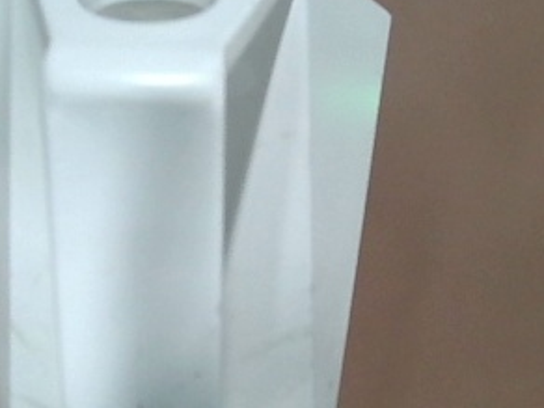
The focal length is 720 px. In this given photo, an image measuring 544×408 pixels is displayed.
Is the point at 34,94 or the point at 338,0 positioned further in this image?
the point at 338,0

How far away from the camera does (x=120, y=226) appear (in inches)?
3.79

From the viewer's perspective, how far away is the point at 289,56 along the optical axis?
11.8cm

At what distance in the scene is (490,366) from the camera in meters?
0.627

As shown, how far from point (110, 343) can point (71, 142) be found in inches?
1.13

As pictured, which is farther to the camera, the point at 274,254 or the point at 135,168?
the point at 274,254

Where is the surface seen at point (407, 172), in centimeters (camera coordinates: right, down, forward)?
(12.4, -2.9, 67.0)

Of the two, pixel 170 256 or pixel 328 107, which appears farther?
pixel 328 107

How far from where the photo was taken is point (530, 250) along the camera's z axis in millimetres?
662

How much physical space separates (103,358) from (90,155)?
2.9 cm

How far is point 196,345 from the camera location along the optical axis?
0.102 m

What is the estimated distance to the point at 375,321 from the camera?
626 mm

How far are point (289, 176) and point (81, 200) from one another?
0.126ft

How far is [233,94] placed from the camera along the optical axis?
0.099m

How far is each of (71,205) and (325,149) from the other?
5.1cm

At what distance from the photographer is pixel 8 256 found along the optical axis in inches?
4.53

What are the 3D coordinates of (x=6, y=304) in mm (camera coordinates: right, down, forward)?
(-43, 16, 117)

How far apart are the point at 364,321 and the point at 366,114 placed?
49.5cm

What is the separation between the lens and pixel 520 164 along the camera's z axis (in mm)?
686

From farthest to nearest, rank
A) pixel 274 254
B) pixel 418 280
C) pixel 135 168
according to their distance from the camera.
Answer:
pixel 418 280, pixel 274 254, pixel 135 168

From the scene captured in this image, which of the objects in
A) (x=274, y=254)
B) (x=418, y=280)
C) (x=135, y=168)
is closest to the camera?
(x=135, y=168)

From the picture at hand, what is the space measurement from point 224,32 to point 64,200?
0.102 ft

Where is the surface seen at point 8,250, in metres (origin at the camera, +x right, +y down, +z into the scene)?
(-0.042, 0.007, 0.115)
